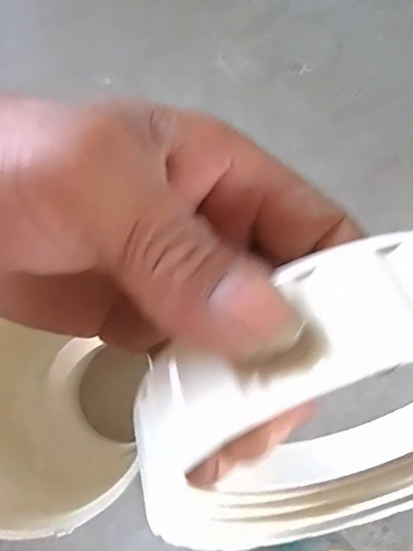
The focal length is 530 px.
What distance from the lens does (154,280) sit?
0.363ft

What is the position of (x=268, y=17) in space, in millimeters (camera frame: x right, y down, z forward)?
(82, -342, 685)

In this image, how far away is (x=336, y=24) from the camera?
2.262 ft

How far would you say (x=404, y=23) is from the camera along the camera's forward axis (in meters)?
0.686

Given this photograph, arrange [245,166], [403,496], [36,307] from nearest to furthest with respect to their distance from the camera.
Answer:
[245,166], [36,307], [403,496]

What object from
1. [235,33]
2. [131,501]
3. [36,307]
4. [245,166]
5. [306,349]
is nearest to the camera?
[306,349]

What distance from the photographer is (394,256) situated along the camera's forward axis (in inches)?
4.70

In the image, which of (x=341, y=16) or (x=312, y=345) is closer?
(x=312, y=345)

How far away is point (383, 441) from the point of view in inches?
8.44

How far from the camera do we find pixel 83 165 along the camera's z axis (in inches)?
4.35

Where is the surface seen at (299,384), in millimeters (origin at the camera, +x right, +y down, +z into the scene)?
(19, 22, 109)

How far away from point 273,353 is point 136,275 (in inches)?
1.30

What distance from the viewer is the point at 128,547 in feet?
1.812

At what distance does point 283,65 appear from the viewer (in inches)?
26.42

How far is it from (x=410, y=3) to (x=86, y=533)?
0.754 m

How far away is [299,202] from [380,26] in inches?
26.29

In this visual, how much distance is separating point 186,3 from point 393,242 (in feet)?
2.170

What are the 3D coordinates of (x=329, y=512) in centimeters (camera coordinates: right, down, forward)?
(4.8, 9.3, 21.0)

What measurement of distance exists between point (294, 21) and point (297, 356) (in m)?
0.684

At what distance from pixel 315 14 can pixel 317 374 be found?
70.2 cm

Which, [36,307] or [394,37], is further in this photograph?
[394,37]

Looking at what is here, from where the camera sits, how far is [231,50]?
2.235 ft

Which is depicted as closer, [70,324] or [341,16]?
[70,324]
